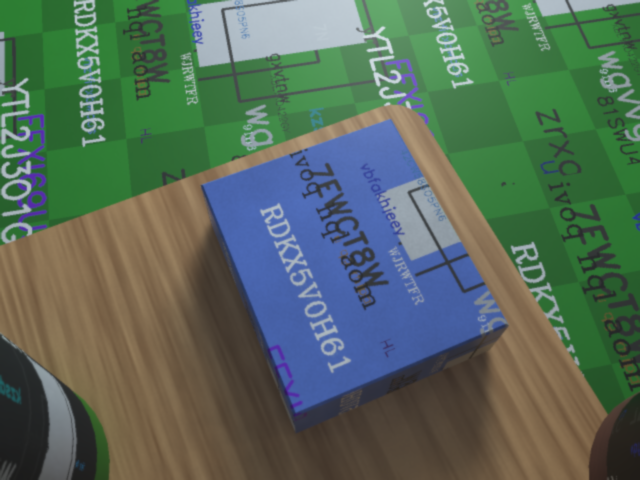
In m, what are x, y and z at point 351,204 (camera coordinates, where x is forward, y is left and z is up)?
(0.232, -0.011, 0.012)

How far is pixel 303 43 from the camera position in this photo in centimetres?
29.9

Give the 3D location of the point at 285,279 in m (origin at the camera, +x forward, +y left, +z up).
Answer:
(0.220, 0.011, -0.013)

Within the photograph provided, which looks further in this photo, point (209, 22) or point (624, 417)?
point (209, 22)

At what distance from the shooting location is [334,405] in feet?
0.692

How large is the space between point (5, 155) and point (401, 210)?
158 mm

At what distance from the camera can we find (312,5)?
30.8 centimetres

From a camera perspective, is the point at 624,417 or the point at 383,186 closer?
the point at 624,417

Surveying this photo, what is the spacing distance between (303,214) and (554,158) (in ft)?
0.364

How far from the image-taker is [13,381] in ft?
0.497

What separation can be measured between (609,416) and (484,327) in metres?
0.054

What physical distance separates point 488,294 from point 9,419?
0.463 ft

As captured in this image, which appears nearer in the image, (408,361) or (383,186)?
(408,361)

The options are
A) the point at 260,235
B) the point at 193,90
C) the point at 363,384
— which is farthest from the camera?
the point at 193,90

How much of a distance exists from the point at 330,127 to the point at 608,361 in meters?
0.136

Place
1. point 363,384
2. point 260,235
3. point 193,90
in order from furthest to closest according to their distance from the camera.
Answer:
point 193,90, point 260,235, point 363,384

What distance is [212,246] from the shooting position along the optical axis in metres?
0.255

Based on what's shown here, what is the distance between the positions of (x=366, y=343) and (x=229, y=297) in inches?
2.34

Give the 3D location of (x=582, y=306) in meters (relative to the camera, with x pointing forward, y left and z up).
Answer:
(0.247, -0.094, -0.024)

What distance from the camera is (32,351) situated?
23.6 centimetres

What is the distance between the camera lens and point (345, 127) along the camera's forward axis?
279 millimetres

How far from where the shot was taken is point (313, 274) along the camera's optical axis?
221 mm

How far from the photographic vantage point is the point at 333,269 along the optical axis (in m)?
0.221
